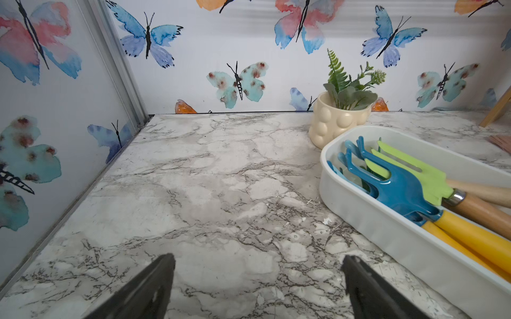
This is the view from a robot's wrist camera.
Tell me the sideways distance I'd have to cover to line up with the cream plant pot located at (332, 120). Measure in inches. right by 5.1 inches
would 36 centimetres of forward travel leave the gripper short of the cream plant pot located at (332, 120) no
